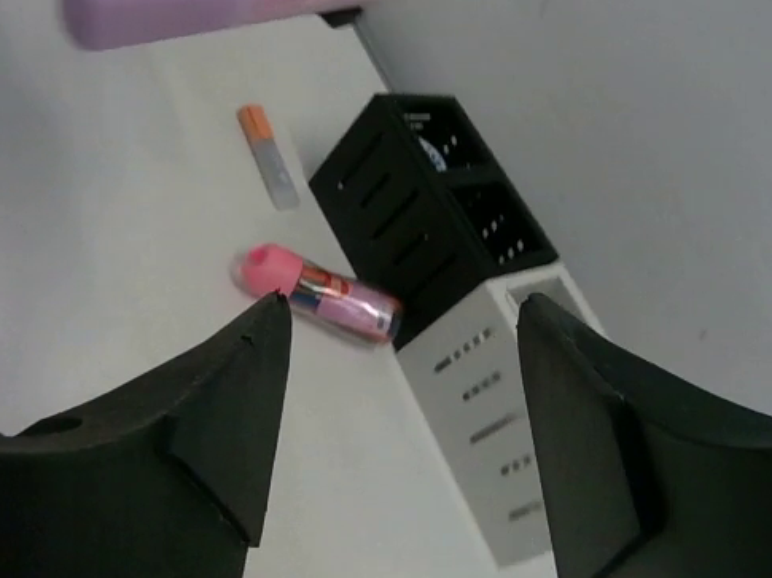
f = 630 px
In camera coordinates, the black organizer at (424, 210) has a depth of 510 millimetres.
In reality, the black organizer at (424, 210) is 160 millimetres wide.
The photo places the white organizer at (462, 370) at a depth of 496 millimetres.
